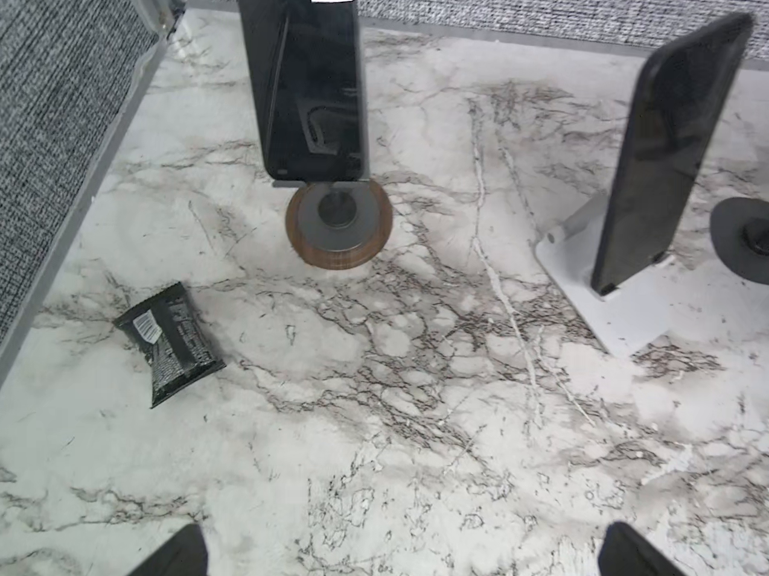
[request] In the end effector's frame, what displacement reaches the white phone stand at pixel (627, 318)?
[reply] 18.2 cm right, then 5.7 cm down, then 22.2 cm forward.
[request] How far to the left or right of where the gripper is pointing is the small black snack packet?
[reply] 17.5 cm left.
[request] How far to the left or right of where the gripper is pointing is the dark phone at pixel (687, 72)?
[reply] 14.1 cm right.
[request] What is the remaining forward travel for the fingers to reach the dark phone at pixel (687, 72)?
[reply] Approx. 16.2 cm.
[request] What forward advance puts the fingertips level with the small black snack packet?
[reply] Approx. 20.7 cm.
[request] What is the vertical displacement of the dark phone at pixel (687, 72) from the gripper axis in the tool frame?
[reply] 9.9 cm up.
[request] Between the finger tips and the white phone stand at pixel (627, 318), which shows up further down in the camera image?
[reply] The finger tips.
